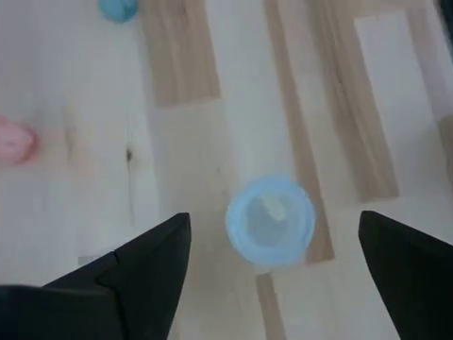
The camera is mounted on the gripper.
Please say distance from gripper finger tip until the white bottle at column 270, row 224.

Close to 0.2 centimetres.

